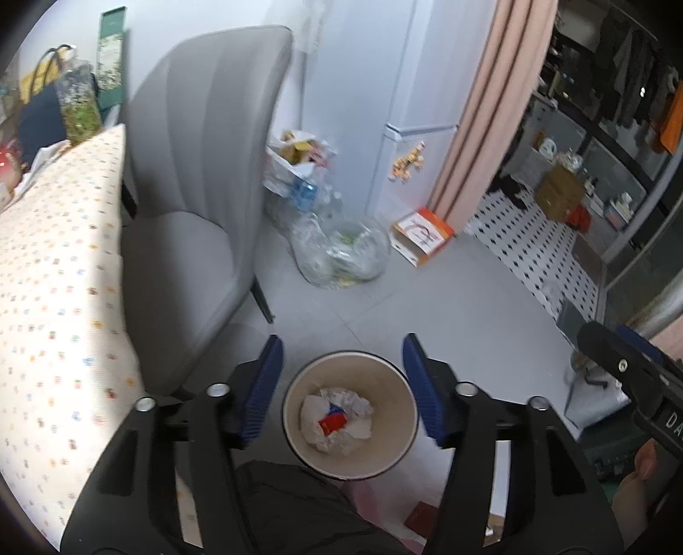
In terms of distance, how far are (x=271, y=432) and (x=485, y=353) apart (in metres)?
0.871

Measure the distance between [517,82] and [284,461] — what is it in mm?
1534

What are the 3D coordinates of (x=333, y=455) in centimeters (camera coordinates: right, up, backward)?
(-1.9, -43.9, -52.5)

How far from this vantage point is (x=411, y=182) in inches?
39.64

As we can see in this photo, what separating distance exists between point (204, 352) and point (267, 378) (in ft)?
1.417

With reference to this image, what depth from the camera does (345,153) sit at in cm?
94.8

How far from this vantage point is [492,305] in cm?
109.8

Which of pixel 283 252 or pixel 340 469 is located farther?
pixel 283 252

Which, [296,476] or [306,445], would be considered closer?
[296,476]

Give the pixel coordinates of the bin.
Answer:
(295,431)

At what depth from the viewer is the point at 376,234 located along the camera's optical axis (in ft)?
2.850

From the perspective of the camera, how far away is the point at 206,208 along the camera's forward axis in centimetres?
57.4

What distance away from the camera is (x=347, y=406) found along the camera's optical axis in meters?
0.603

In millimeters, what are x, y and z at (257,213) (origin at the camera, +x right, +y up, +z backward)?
(-143, 102, -426)

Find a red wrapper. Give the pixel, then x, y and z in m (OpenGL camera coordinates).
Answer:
(333, 423), at (-0.019, -0.366, -0.567)

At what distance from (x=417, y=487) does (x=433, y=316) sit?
669 millimetres

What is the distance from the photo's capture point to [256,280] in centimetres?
69.6

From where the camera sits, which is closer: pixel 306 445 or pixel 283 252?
pixel 306 445

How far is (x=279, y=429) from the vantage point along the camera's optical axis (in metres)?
0.700
